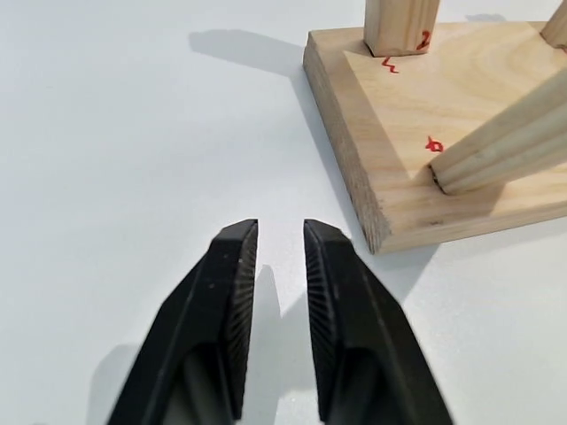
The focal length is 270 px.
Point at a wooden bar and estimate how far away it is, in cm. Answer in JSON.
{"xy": [399, 26], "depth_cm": 15.9}
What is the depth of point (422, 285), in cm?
13.2
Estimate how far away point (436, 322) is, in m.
0.126
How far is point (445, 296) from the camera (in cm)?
13.1
